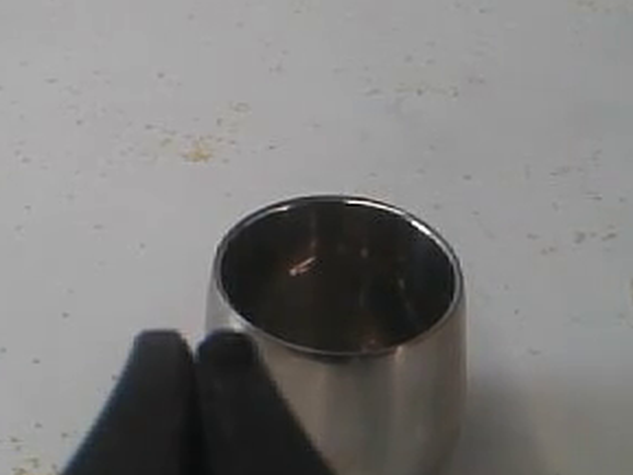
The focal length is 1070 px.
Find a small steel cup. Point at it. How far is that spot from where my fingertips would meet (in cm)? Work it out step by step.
Where the fingertips would meet: at (194, 410), depth ≈ 12.0 cm
Small steel cup: at (340, 327), depth ≈ 33.3 cm
Ahead = object depth - fingertip depth = 33.3 - 12.0 = 21.3 cm
Right of the fingertips ≈ 4.8 cm
Down from the fingertips ≈ 3.1 cm
Total distance = sqrt(ahead^2 + right^2 + down^2) = sqrt(21.3^2 + 4.8^2 + 3.1^2) = 22.1 cm
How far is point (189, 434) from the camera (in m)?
0.093
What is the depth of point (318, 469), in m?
0.087
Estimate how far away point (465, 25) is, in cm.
57.4
